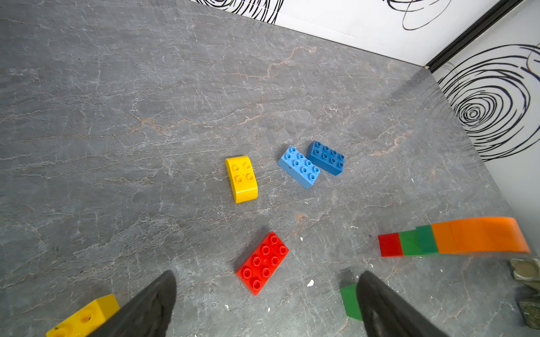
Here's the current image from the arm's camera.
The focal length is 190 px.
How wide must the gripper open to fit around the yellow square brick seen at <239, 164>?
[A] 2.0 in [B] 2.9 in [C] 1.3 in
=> [C]
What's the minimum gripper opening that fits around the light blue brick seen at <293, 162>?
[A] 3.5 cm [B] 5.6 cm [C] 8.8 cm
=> [A]
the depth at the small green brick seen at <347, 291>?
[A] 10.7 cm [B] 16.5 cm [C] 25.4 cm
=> [C]
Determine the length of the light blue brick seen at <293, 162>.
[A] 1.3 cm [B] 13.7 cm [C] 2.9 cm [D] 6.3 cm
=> [D]
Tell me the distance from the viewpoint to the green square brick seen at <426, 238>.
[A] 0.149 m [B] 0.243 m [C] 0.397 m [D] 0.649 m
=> [B]
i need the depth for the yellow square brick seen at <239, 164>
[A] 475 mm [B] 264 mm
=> [B]
